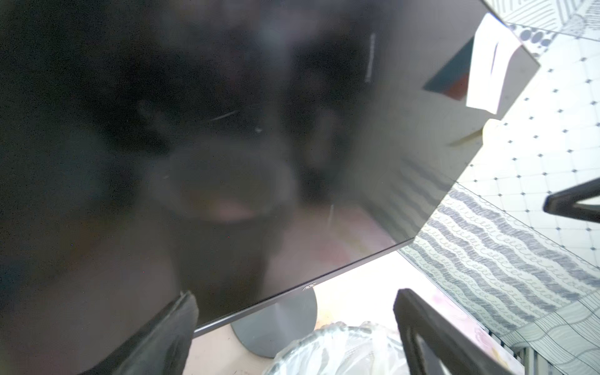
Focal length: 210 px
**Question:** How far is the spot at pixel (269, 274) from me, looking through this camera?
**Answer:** 25.1 centimetres.

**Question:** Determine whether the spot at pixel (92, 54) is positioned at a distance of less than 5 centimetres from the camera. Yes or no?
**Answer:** No.

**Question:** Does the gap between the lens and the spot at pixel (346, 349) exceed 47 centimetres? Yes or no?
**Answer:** No.

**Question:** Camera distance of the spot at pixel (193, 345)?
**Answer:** 38.0 centimetres.

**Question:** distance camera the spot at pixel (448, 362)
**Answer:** 6.5 centimetres.

